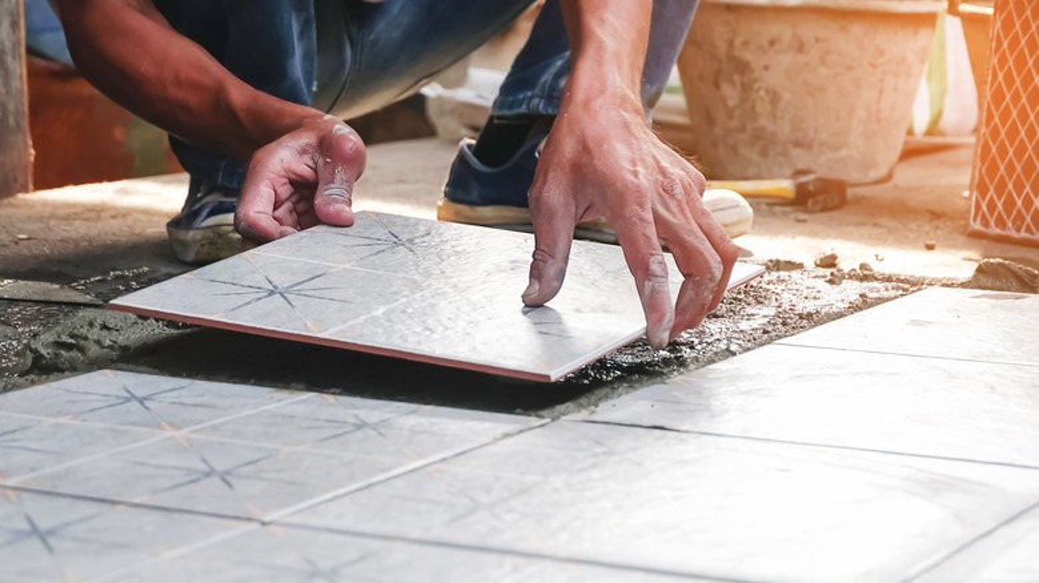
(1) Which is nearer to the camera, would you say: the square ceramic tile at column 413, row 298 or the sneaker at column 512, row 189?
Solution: The square ceramic tile.
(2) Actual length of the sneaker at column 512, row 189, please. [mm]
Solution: That's around 270 millimeters.
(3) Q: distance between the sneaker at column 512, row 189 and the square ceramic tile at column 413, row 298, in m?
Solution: The distance is about 0.498 meters.
